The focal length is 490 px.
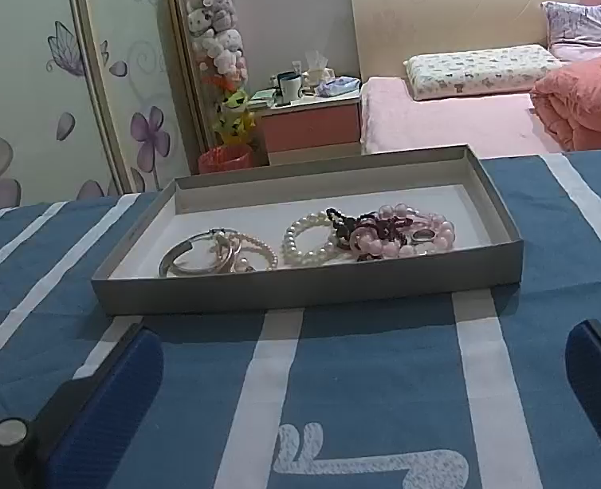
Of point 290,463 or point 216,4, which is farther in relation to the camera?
point 216,4

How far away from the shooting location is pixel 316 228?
44.3 centimetres

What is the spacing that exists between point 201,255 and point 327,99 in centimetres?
172.8

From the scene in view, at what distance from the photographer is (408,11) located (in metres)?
2.02

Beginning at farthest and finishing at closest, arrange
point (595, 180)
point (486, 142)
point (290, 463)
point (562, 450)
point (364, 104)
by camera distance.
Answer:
point (364, 104)
point (486, 142)
point (595, 180)
point (290, 463)
point (562, 450)

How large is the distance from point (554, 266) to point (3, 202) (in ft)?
4.25

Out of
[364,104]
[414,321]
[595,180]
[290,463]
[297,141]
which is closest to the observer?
[290,463]

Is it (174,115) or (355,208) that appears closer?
(355,208)

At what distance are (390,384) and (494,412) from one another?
2.43 inches

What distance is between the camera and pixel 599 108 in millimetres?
1027

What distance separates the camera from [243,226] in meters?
0.47

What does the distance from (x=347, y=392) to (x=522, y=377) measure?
0.322ft

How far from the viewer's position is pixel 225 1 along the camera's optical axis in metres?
2.01

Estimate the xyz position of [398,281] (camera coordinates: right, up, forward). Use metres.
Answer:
(0.065, -0.025, 0.322)

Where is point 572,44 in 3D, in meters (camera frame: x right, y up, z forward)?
(1.221, 0.895, 1.835)

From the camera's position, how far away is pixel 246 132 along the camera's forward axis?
224.9 centimetres

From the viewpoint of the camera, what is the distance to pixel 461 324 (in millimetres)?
296

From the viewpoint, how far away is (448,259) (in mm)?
310

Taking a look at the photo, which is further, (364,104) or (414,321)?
(364,104)

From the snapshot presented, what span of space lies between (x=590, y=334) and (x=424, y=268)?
0.745ft

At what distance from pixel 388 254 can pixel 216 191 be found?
235 mm

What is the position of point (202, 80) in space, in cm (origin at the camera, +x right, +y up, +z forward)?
(-48.5, 76.8, 221.8)

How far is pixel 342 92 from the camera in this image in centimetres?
205.9
